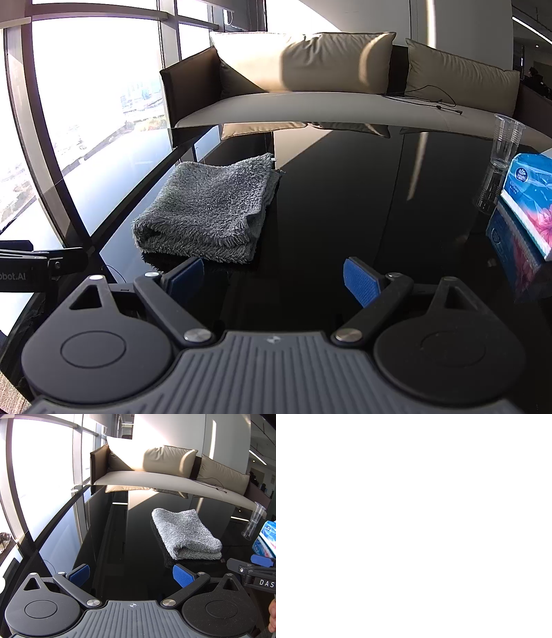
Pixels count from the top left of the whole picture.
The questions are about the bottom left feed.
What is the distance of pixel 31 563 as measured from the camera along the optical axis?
0.179 meters

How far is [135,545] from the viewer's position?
0.239 meters

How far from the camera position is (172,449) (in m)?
1.058

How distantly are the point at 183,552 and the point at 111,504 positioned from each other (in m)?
0.257

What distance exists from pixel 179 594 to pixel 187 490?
92.8 cm

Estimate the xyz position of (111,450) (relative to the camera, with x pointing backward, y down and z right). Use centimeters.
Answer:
(-101.7, -80.3, -19.4)

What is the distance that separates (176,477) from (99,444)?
110.60 inches

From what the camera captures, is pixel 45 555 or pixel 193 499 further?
pixel 193 499

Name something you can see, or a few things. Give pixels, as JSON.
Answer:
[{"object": "windows", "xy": [40, 470]}]

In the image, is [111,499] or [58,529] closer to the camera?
[58,529]

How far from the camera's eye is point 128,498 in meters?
0.420

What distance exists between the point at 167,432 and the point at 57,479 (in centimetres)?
151.6

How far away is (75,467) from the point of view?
1.754 meters

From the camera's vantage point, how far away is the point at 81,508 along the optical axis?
1.136ft

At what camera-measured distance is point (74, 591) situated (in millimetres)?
69

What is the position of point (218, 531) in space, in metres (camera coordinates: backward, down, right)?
(-0.299, -0.008, 0.244)

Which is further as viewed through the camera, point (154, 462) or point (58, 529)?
point (154, 462)

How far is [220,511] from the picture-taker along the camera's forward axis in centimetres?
41.6
